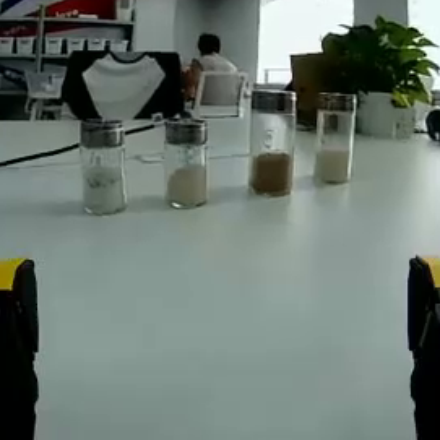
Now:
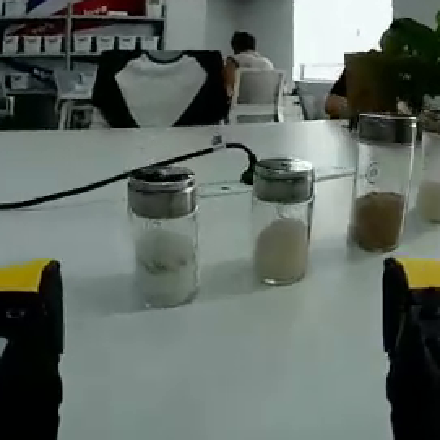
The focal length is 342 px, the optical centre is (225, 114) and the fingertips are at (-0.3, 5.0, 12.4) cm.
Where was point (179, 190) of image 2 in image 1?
[111, 128]
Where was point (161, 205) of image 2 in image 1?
[99, 139]
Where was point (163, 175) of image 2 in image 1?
[103, 122]
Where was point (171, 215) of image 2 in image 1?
[105, 146]
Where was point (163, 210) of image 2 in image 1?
[100, 143]
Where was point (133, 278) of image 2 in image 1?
[81, 202]
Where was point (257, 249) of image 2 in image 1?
[169, 184]
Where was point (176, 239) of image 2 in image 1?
[109, 168]
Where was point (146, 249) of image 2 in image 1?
[88, 173]
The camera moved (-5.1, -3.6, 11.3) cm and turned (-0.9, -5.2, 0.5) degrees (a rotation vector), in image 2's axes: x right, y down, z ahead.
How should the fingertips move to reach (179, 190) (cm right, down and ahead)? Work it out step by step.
Match in image 1: (111, 128)
Lens distortion: small
Corrected for the turn = (111, 128) rotated by (0.9, 5.2, -0.5) degrees = (145, 123)
Disparity in y = 123 - 190 = -67 px
Pixels from centre = 123 - 114 = 9 px
Depth = (focal length × move down - pixels from centre × move ahead) / disparity = (342 × (-3.6) - 9 × 11.3) / (-67) = (-1231.2 - 101.7) / (-67) = -1332.9 / (-67) = 19.9 cm
Right of the camera ≈ -2.7 cm
Down from the camera ≈ 4.6 cm
Offset = (right, down, depth) - fingertips = (-2.7, 4.6, 19.9) - (-0.3, 5.0, 12.4) = (-2.4, -0.4, 7.5) cm
Would the fingertips close on that exact spot? no
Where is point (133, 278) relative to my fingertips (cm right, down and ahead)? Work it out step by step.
Match in image 1: (81, 202)
Lens distortion: too large to triangulate
Estimated depth ≈ 23.2 cm
Right of the camera ≈ -7.0 cm
Down from the camera ≈ 12.5 cm
Offset = (right, down, depth) - fingertips = (-7.0, 12.5, 23.2) - (-0.3, 5.0, 12.4) = (-6.7, 7.5, 10.8) cm
Would the fingertips close on that exact spot? no
